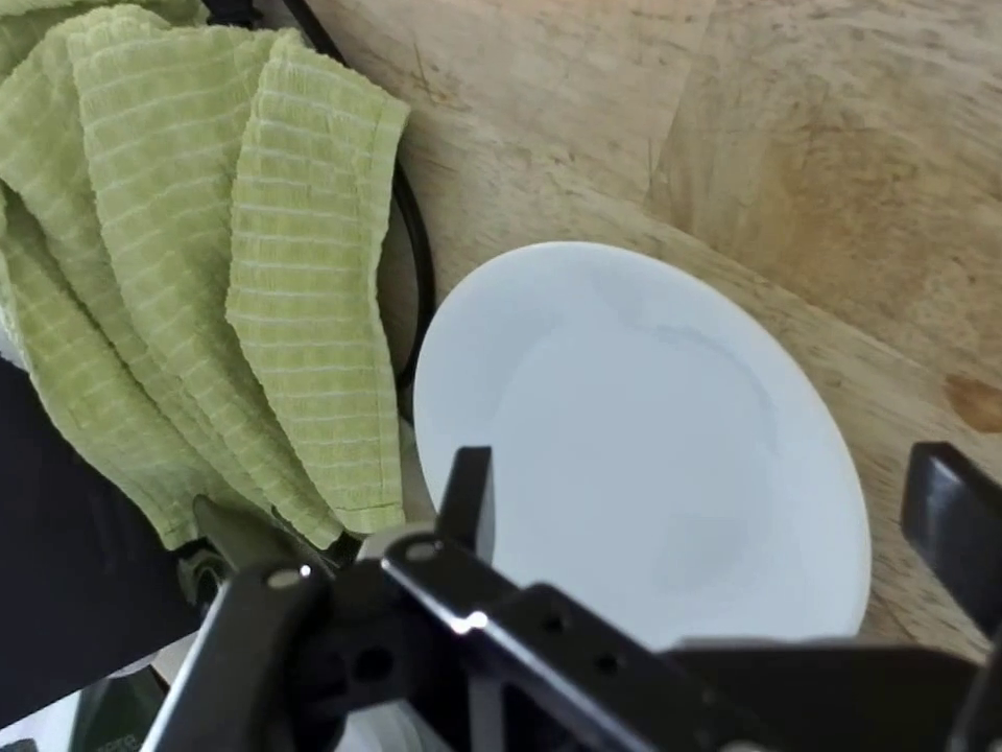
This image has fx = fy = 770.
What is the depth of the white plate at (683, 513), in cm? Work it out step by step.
Actual size: about 16.3 cm
Opposite edges: (424, 342), (869, 557)
Apparent size = sqrt((869 - 424)^2 + (557 - 342)^2) = 494 px
Depth = focal length * actual size / apparent size = 770 * 16.3 / 494 = 25.4 cm
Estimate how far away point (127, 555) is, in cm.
42.1
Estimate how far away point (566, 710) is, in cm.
8.1
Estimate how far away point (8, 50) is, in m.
0.293
